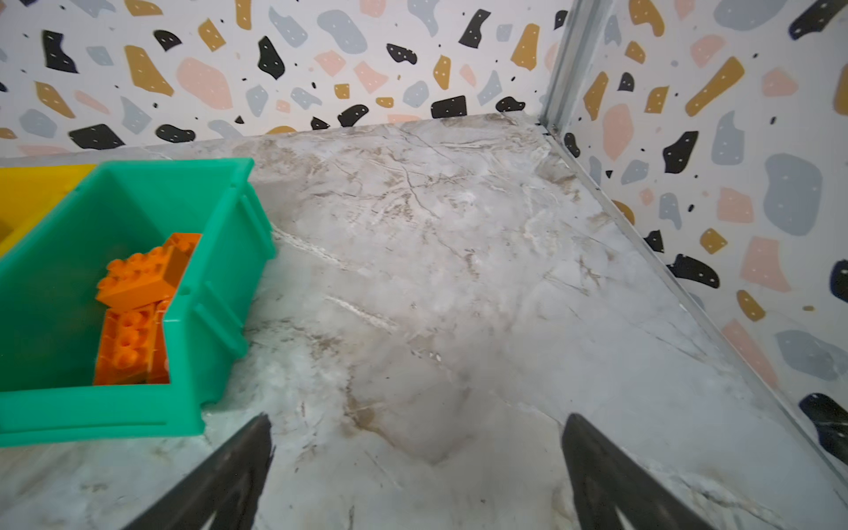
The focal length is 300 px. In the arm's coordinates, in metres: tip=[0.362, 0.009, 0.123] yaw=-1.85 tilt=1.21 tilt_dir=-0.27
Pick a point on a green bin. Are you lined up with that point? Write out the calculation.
Green bin: at (134, 203)
Spot straight below the gripper: (419, 488)
Offset right in the picture: about -0.241 m
Offset up in the picture: about 0.173 m
Picture right, in the arm's axes = (cos(yaw), sin(yaw)) = (cos(-1.85), sin(-1.85)) = (-0.276, -0.961)
Picture up, in the arm's axes = (-sin(yaw), cos(yaw)) = (0.961, -0.276)
Move = offset right * picture right + offset up * picture up = -0.241 * (-0.276, -0.961) + 0.173 * (0.961, -0.276) = (0.233, 0.184) m
Goal = tip + move = (0.362, 0.009) + (0.233, 0.184) = (0.595, 0.193) m
Distance to move = sqrt(0.233^2 + 0.184^2) = 0.297 m
Lined up (within 0.02 m)? 0.297 >= 0.02, so no
